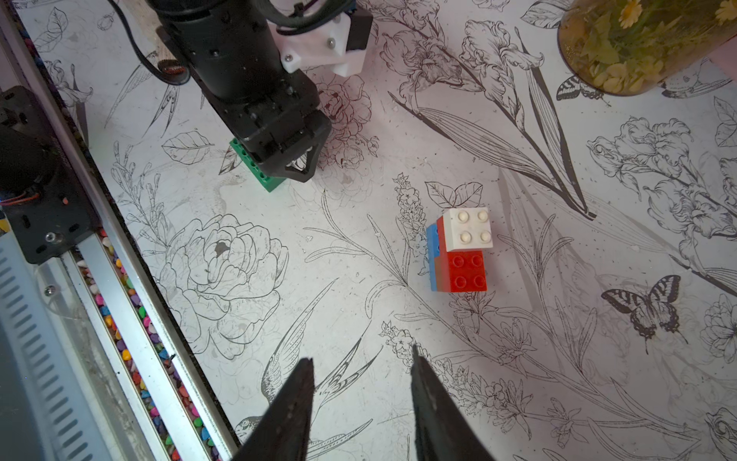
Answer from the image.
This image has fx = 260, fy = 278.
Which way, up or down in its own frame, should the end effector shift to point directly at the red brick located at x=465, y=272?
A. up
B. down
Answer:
B.
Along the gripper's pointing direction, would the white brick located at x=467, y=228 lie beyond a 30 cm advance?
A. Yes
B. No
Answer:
B.
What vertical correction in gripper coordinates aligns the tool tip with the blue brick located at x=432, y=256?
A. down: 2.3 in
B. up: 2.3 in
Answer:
A.
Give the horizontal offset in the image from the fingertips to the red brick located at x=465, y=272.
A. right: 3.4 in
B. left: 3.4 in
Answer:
A.
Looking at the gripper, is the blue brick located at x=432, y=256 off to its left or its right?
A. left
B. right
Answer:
B.
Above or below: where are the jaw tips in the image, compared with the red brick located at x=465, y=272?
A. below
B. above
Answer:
A.
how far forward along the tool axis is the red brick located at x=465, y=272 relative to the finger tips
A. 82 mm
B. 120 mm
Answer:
B.
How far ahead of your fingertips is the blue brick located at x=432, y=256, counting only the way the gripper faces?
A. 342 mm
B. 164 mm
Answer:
B.
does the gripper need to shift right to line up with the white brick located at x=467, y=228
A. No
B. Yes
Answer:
B.
